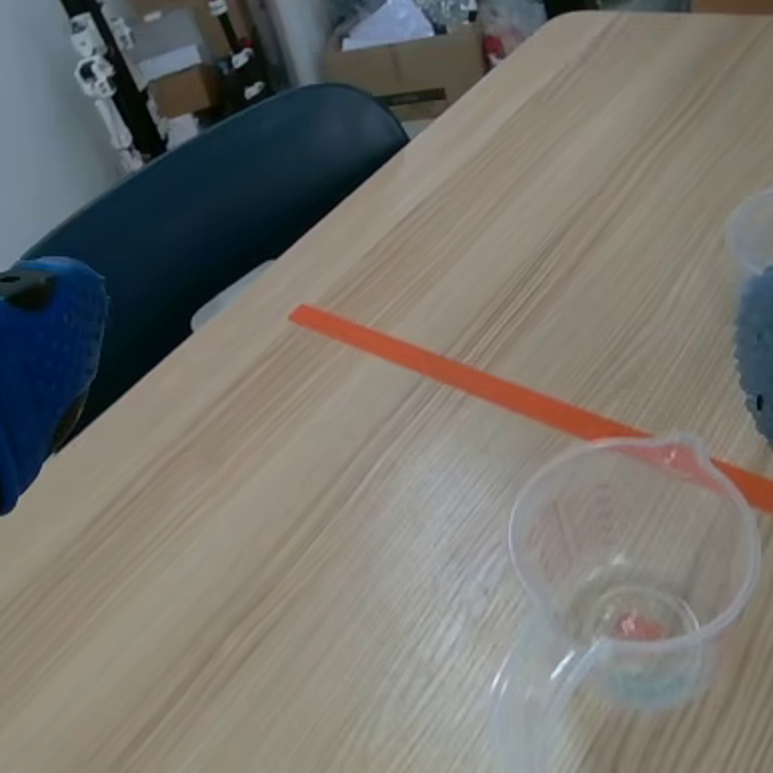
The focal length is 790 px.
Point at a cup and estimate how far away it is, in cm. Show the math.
Pixel: (631, 533)
Opposite edges: (615, 439), (664, 707)
Size in pixels = sqrt((664 - 615)^2 + (707 - 439)^2) = 272 px
True size ≈ 11.9 cm
Depth = focal length * true size / size in pixels = 790 * 11.9 / 272 = 34.6 cm
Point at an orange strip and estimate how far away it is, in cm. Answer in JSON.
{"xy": [765, 493], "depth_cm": 39.8}
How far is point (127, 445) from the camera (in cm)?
56.0
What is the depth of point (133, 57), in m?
2.157
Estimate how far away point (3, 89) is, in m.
1.947
